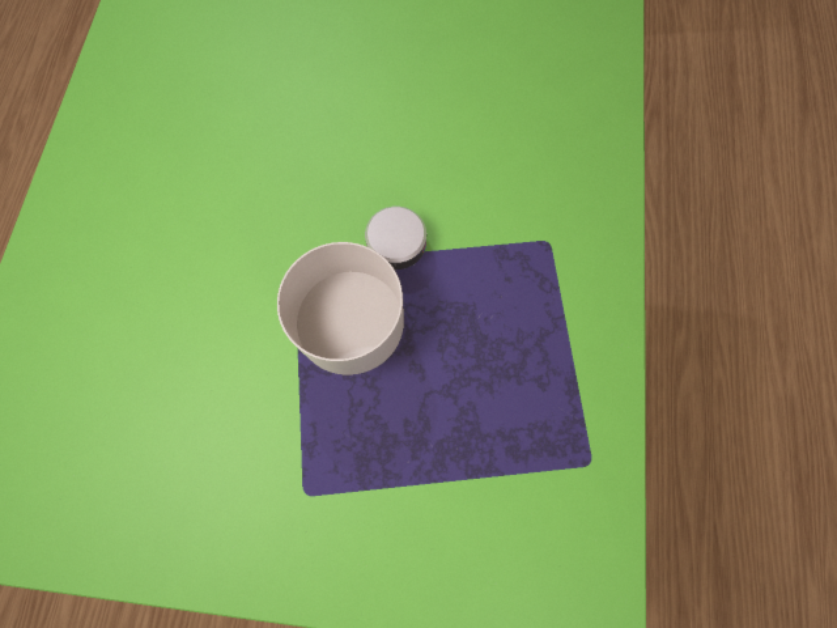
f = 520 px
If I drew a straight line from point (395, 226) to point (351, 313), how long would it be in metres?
0.133
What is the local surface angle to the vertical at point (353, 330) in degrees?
90
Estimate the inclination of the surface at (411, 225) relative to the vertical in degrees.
90
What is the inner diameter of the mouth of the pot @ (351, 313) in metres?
0.145
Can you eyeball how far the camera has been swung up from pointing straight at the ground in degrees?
17
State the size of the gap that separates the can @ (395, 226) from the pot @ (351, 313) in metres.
0.016
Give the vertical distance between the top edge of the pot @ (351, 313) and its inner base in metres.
0.092
